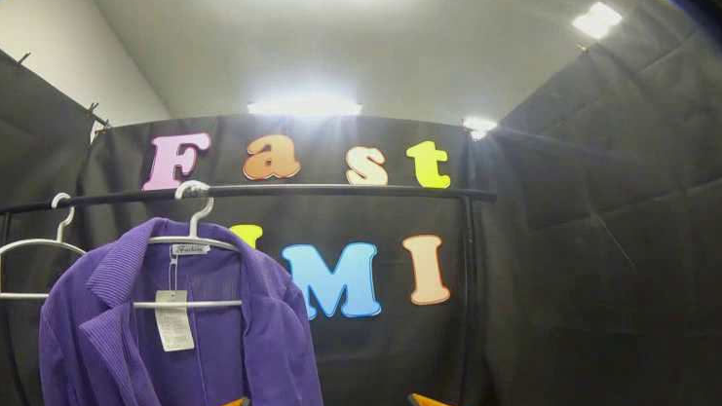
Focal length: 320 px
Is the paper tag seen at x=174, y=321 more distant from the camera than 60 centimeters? No
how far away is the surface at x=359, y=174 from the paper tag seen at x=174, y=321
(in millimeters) 966 millimeters
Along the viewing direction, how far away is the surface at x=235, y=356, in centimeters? 35.6 centimeters
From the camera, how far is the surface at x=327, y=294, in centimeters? 96.2 centimeters
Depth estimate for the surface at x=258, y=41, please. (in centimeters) 207.4 centimeters
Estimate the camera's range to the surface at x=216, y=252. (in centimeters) 39.5 centimeters
